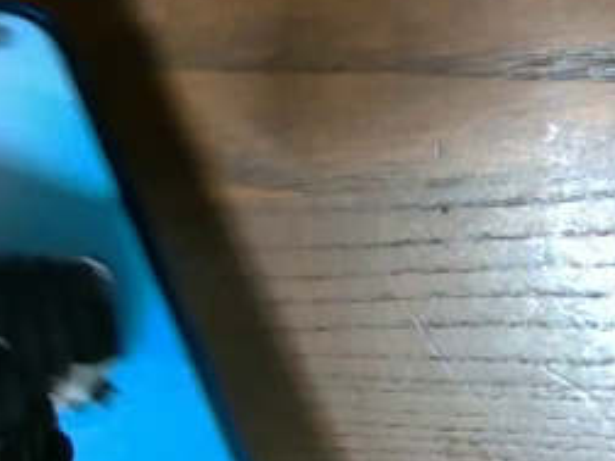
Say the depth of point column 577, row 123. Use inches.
Somewhere near 4.0 in.
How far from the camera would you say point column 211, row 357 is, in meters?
The camera is 0.160 m from point column 211, row 357.
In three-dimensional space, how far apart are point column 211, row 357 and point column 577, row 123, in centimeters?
It's about 8.8 cm.
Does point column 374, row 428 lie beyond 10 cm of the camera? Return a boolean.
true
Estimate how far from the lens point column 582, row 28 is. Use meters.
I'd say 0.096 m.
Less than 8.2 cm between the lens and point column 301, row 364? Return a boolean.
false
